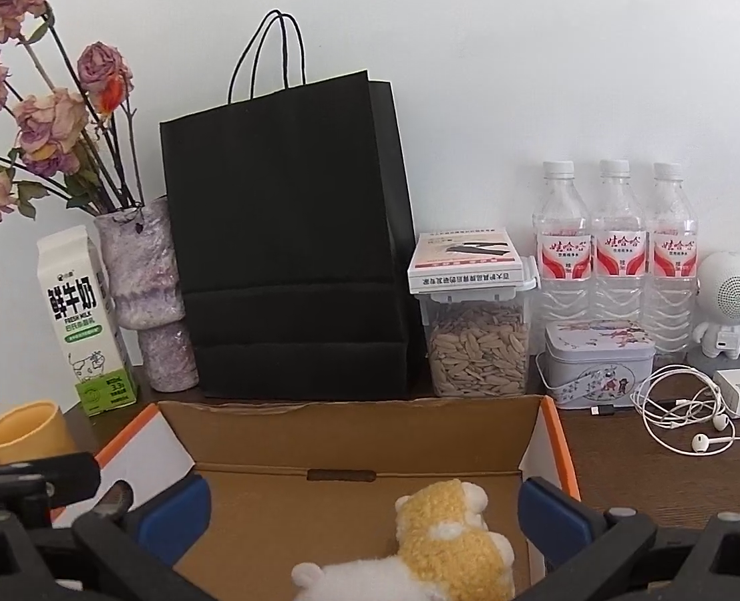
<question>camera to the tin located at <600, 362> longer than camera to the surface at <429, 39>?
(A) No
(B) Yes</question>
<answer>A</answer>
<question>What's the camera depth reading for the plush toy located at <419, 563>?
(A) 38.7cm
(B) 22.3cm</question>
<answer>B</answer>
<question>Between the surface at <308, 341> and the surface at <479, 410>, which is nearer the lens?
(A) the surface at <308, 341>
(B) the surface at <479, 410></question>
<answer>B</answer>
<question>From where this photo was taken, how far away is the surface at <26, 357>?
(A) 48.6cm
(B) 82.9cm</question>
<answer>B</answer>
